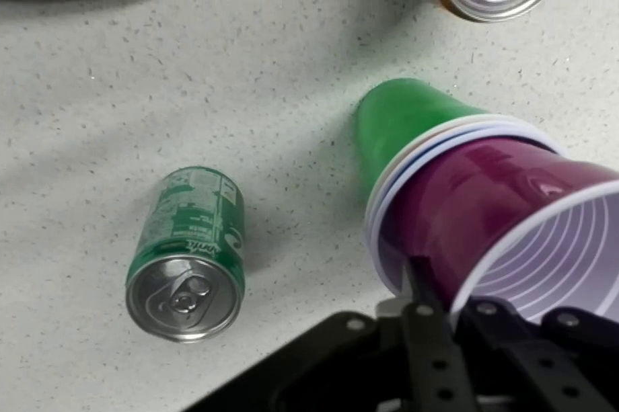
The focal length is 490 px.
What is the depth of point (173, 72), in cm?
28.2
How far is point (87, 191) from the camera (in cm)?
31.5
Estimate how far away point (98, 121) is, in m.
0.291
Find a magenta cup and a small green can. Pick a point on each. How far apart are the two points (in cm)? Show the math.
Magenta cup: at (578, 254), depth ≈ 19.6 cm
Small green can: at (186, 273), depth ≈ 23.6 cm
Gap across the image ≈ 16.8 cm
Depth gap = 23.6 - 19.6 = 4.0 cm
Straight-line distance = √(gap across the image² + depth gap²) = √(16.8² + 4.0²) = 17.3 cm
